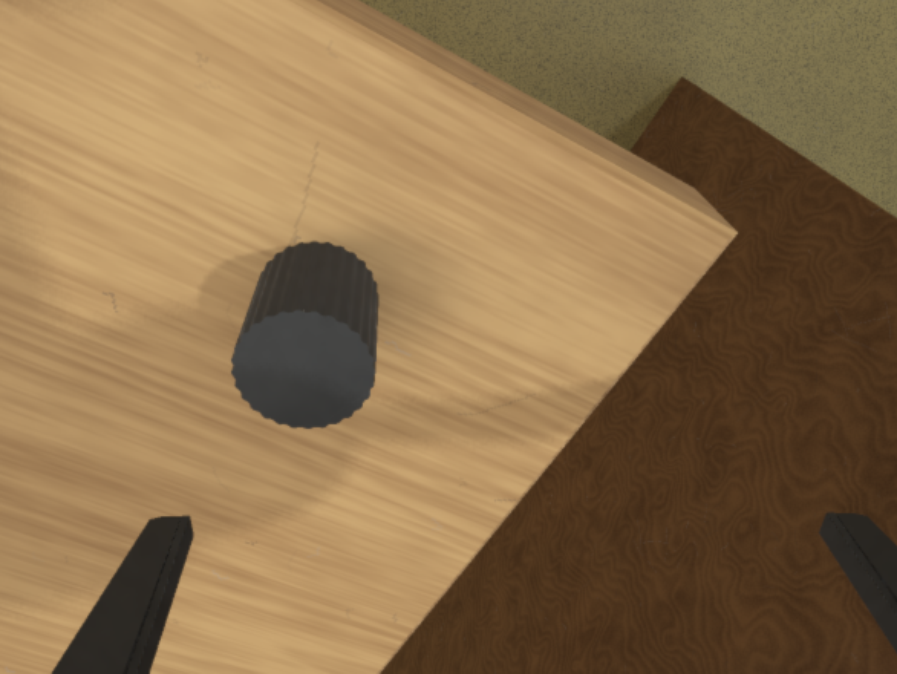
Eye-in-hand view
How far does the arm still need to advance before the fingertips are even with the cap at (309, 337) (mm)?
Estimated 20 millimeters.
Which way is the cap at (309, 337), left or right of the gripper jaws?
The cap at (309, 337)? left.
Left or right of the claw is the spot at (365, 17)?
Left, as far as I can tell.
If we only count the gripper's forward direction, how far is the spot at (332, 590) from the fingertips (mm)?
Roughly 49 millimeters ahead of the tips.
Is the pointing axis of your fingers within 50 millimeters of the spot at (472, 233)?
yes
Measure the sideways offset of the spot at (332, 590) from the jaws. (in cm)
3.7 centimeters left, more or less.
